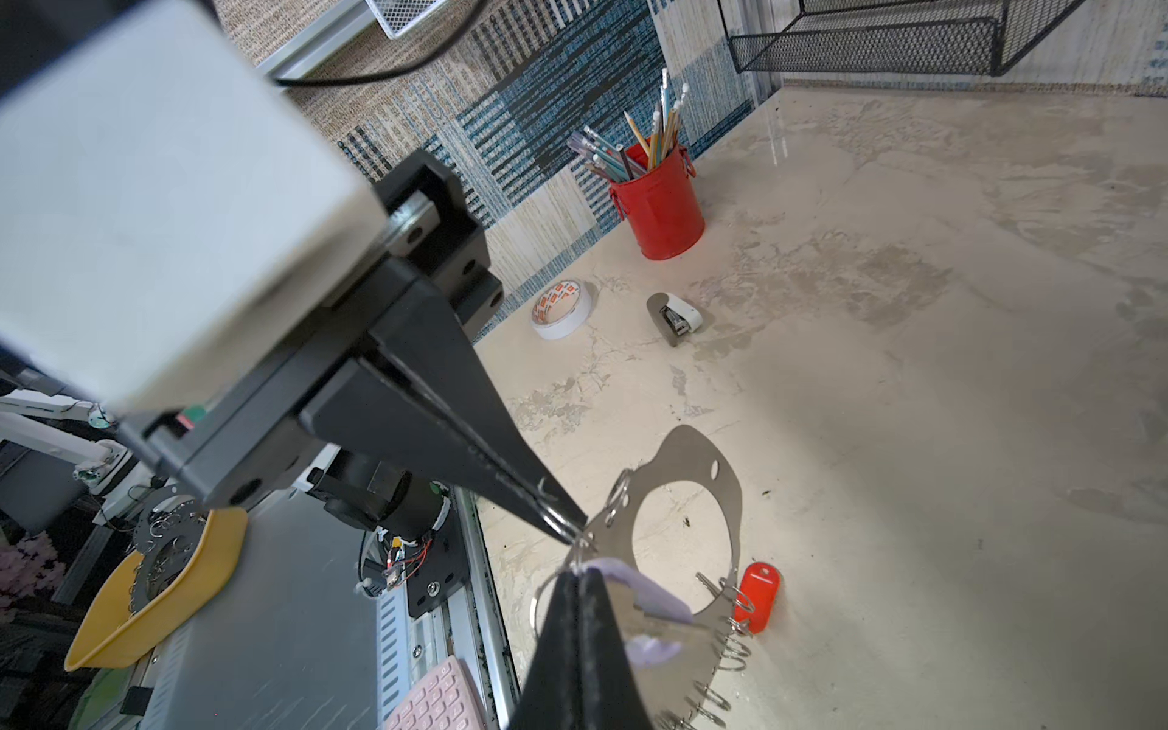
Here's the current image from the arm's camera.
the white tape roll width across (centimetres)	8.8
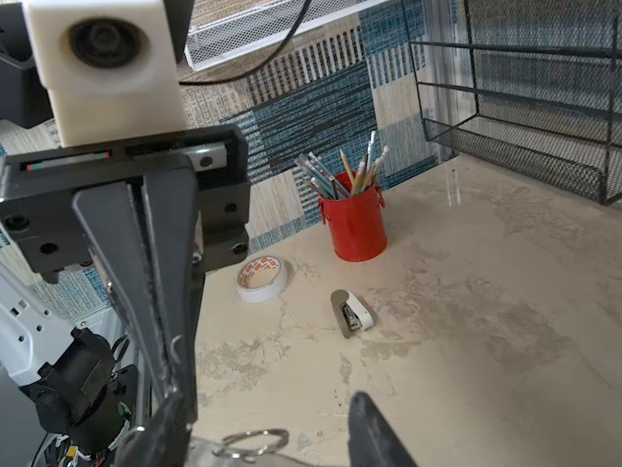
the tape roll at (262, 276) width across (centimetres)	9.0
